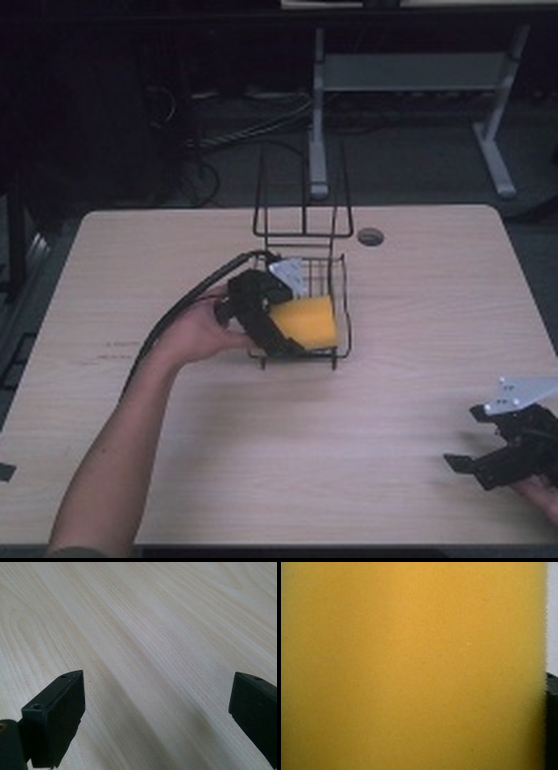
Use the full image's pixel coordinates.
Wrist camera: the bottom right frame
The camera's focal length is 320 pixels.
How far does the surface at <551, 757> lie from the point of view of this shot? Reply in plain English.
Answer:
Depth: 3.3 in.
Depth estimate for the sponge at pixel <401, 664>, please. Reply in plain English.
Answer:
Depth: 2.8 in.
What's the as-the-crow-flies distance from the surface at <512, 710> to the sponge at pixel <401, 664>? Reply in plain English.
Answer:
Straight line: 1.1 in.
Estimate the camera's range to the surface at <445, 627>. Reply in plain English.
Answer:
Its depth is about 2.9 in.
